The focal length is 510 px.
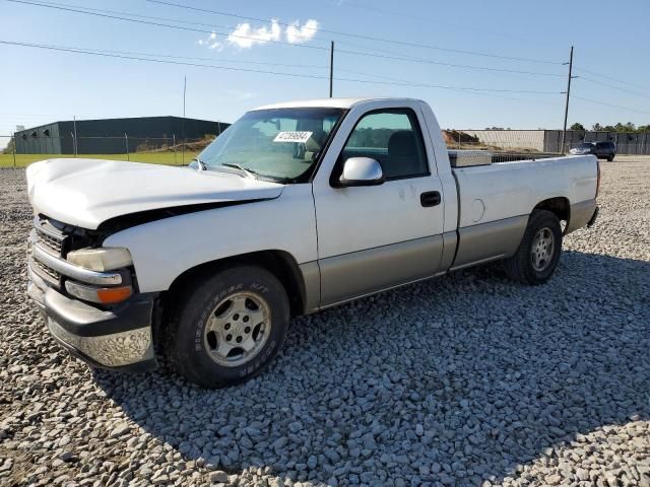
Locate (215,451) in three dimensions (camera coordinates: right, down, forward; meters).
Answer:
(-0.60, 1.14, 2.80)

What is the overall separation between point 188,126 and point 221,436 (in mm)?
56304

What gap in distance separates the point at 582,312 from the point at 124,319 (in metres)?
4.11

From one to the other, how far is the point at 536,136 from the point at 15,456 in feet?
211

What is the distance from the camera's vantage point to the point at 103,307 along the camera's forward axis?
9.64 ft

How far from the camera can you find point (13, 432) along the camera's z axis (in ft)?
9.77

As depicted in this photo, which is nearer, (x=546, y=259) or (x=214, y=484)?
(x=214, y=484)

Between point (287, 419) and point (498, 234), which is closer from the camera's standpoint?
point (287, 419)

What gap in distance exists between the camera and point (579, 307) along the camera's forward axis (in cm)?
500

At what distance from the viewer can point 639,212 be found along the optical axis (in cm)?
1102

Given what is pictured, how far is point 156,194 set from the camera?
10.2ft

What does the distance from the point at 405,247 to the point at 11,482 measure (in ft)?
9.76

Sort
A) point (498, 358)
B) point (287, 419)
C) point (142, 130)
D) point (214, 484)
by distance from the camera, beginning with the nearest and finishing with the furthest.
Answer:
point (214, 484)
point (287, 419)
point (498, 358)
point (142, 130)

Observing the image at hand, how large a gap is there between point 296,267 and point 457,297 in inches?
90.9

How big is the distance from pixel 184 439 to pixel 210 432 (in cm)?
15

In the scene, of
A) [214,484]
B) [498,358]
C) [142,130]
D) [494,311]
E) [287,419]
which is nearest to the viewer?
[214,484]

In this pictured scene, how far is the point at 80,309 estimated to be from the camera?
297 centimetres

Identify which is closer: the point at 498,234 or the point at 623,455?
the point at 623,455

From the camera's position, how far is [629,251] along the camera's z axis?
7.33m

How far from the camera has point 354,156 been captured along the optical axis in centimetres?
396

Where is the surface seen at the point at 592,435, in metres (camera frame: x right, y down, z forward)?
(1.55, 1.11, 2.95)

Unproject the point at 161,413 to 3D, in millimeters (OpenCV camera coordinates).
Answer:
(-1009, 1053, 3166)

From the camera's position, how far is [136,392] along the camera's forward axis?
3.41m
